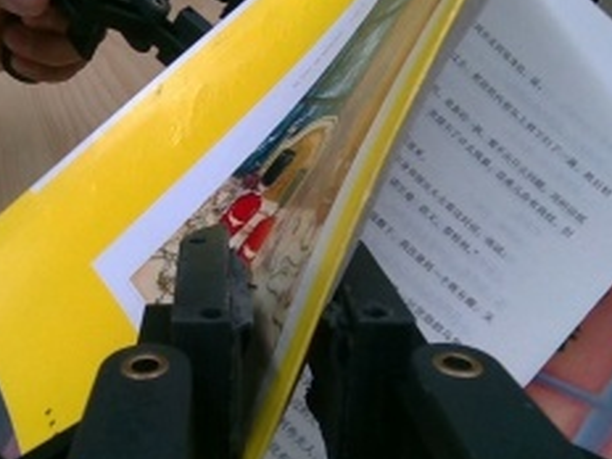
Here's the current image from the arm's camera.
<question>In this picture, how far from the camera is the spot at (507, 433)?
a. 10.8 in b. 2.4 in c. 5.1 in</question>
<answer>b.</answer>
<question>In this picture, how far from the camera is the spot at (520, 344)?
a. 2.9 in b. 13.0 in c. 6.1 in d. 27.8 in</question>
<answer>c.</answer>
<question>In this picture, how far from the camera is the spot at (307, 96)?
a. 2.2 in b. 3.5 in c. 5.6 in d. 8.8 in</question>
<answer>c.</answer>
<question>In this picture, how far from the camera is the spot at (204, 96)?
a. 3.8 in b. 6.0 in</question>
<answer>b.</answer>
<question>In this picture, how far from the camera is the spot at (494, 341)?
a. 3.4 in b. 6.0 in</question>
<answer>b.</answer>
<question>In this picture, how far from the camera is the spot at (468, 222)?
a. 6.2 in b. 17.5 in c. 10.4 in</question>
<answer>a.</answer>
